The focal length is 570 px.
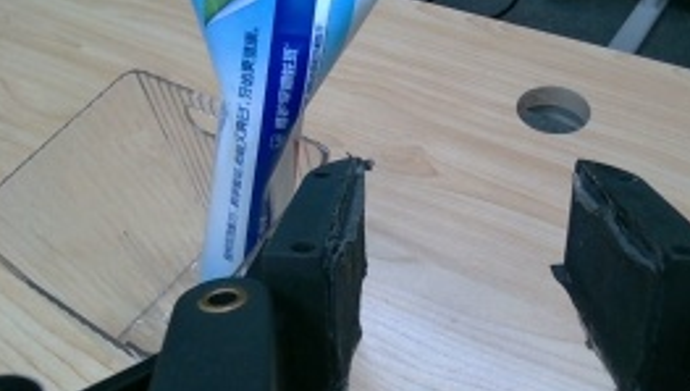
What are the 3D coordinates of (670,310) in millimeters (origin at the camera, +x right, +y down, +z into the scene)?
(42, 15, 69)

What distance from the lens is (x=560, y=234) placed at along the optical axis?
1.003 feet

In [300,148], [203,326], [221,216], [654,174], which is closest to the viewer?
[203,326]

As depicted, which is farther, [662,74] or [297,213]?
[662,74]

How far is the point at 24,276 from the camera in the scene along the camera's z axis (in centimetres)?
23.0

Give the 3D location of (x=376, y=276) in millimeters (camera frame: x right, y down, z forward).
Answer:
(18, 43, 307)

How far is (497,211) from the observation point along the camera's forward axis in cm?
32.3

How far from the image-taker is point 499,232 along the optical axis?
0.313 meters

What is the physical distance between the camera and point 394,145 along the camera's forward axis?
370 millimetres

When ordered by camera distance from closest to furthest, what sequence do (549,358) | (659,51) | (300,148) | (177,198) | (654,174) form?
(300,148) → (549,358) → (177,198) → (654,174) → (659,51)

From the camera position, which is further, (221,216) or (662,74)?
(662,74)

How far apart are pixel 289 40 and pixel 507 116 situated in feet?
0.806

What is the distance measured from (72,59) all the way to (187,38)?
8.9 cm

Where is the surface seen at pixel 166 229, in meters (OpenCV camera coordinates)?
(-0.089, 0.017, 0.305)

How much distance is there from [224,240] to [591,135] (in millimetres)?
258

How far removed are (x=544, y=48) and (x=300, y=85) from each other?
12.14 inches

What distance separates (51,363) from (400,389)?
0.573 ft

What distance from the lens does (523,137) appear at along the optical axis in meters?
0.358

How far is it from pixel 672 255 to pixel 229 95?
12.7cm

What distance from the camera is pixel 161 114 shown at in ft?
0.869

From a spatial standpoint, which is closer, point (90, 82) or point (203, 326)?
point (203, 326)

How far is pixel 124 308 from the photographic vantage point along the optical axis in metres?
0.301

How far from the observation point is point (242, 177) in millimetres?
176
